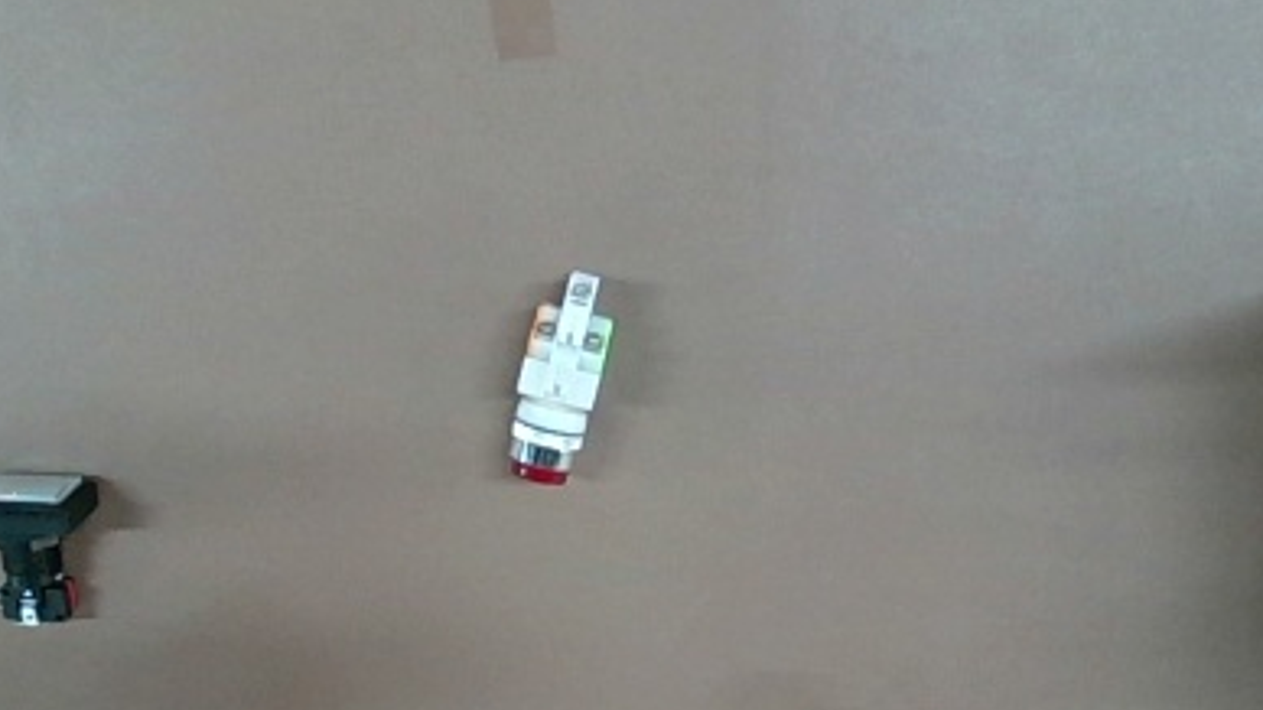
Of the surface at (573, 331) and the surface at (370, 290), the surface at (370, 290) is lower.
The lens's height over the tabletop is 50.9 centimeters.
